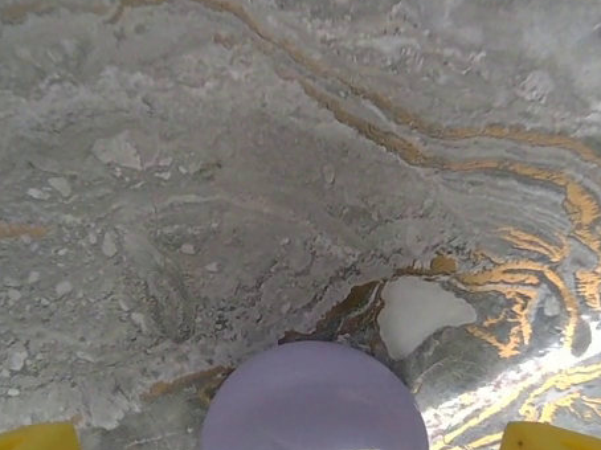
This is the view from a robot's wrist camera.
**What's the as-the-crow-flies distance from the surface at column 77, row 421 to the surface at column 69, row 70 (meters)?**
0.084

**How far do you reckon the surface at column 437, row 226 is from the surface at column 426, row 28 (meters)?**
0.041

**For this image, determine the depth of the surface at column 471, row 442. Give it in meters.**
0.124

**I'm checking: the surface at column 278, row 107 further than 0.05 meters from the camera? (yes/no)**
Yes

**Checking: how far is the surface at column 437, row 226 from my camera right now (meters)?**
0.116

